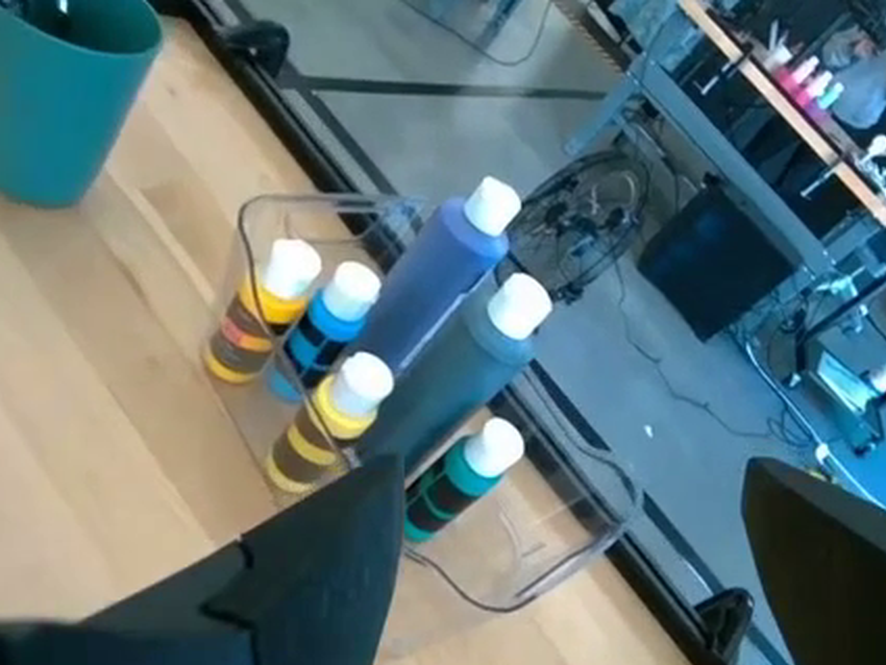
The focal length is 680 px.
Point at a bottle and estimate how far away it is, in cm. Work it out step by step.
Location: (255, 326)
Opposite edges: (237, 295), (289, 325)
Apparent size = √((289 − 237)² + (325 − 295)²) = 60 px
Physical size ≈ 3.1 cm
Depth = focal length × physical size ÷ apparent size = 680 × 3.1 ÷ 60 = 35.1 cm
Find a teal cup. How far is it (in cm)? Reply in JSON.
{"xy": [55, 65], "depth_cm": 32.6}
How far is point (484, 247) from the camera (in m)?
0.41
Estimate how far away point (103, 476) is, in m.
0.34
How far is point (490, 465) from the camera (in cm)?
37.0
